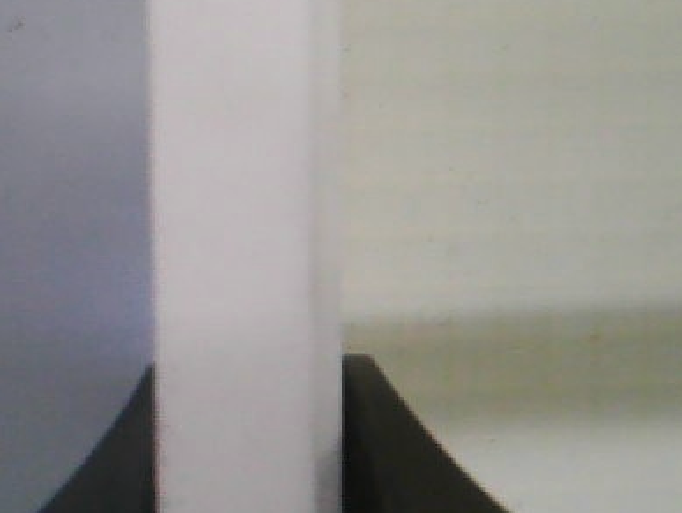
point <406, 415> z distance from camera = 0.103 m
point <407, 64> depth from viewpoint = 0.295 m
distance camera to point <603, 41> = 0.292 m
